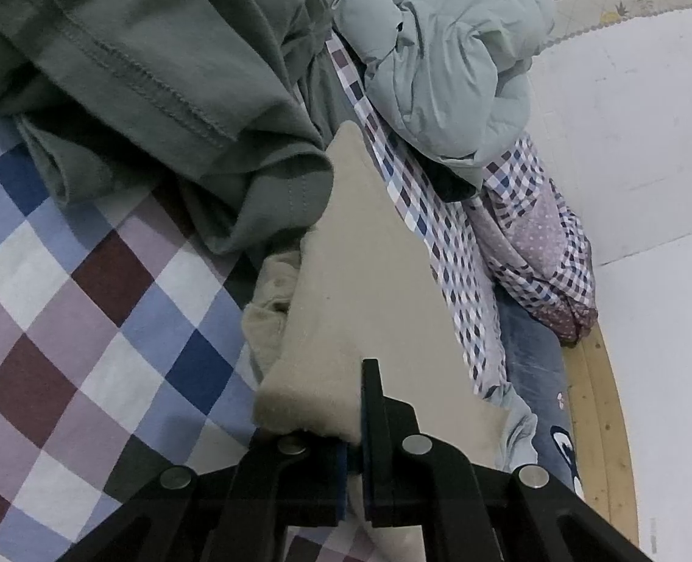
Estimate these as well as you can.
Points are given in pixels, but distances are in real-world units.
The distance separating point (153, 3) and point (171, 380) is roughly 12.7 centimeters.
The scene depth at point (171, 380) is 12.0 centimeters.
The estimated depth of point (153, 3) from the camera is 8.0 centimeters.
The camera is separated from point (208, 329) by 14.0 centimeters.
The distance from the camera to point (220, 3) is 10.1 centimeters.
